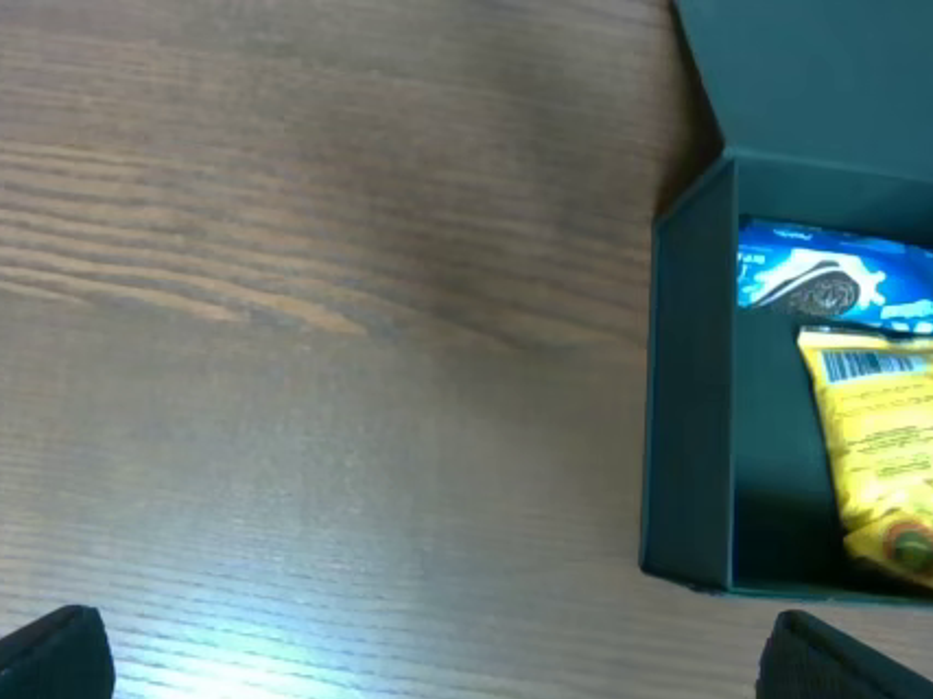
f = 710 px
Scrolling through this picture from its lower end, which of the blue packet at <820, 274> or the yellow snack packet at <916, 394> do you come across first?
[A] the yellow snack packet
[B] the blue packet
A
Would the yellow snack packet at <916, 394> be cut away before the middle if you cropped the photo bit by bit from its left side?
[A] no
[B] yes
A
Should someone push the yellow snack packet at <916, 394> leftward, as the camera sees it, to bring it within the gripper's reach?
[A] yes
[B] no
A
Suppose the blue packet at <820, 274> and a cup placed at the exact middle of the image trade positions. Which way does the cup travel, right or left?
[A] left
[B] right
B
To fix the centring error on the blue packet at <820, 274>, should the camera be rotated left or right?
[A] left
[B] right
B
After turning the picture upside down, would the yellow snack packet at <916, 394> end up nearer the top edge than the blue packet at <820, 274>?
[A] yes
[B] no
A
